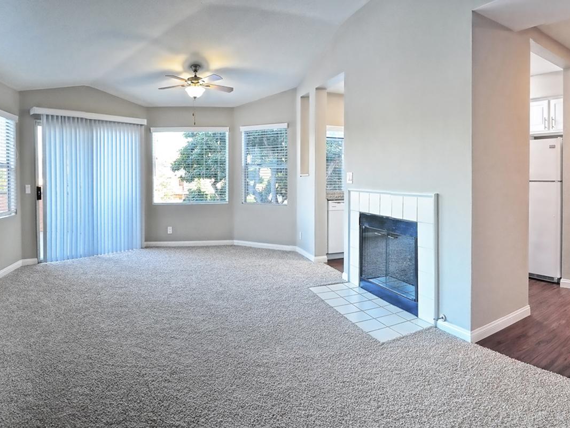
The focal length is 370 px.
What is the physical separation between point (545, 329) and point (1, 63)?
5783mm

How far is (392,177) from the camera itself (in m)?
3.42

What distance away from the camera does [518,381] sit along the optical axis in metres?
2.14

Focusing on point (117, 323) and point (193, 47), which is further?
point (193, 47)

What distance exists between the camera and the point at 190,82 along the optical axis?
4518 millimetres

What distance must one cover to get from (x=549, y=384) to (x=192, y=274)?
3.69 meters

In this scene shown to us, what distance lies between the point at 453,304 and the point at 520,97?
1752 millimetres

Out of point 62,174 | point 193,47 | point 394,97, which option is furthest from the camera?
point 62,174

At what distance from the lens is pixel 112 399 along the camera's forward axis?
1.94 metres

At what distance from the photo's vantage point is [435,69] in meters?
2.89

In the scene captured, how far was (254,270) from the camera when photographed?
484 centimetres

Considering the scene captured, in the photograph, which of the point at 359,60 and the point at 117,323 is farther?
the point at 359,60

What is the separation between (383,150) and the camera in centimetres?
355

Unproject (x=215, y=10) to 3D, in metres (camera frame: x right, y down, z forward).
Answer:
(-0.68, -2.00, 3.61)

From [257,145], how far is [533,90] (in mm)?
4030

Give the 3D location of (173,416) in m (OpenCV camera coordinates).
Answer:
(-0.55, 0.99, 1.80)

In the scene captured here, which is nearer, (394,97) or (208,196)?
(394,97)

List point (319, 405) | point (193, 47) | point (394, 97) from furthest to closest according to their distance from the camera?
point (193, 47), point (394, 97), point (319, 405)

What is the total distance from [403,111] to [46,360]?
331 centimetres

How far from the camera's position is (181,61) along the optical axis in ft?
15.2

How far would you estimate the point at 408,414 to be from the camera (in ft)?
6.01

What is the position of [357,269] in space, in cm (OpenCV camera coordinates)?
(81, 62, 409)

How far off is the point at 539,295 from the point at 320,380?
291 centimetres
